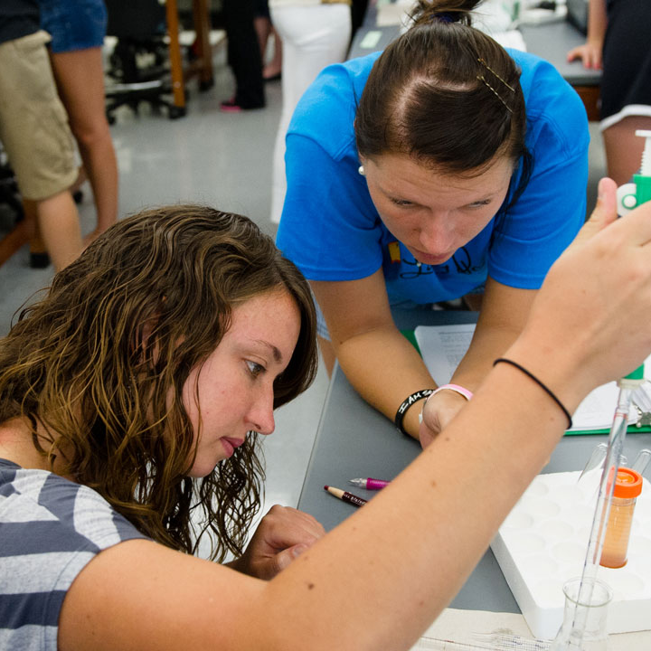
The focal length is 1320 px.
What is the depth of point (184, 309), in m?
1.017
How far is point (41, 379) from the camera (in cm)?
104.6
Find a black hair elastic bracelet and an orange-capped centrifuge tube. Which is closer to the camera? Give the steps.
Black hair elastic bracelet: pixel (541, 384), depth ≈ 82.6 cm
Orange-capped centrifuge tube: pixel (620, 518), depth ≈ 102.4 cm
Depths: 82.6 < 102.4
Closer: black hair elastic bracelet
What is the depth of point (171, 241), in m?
1.053
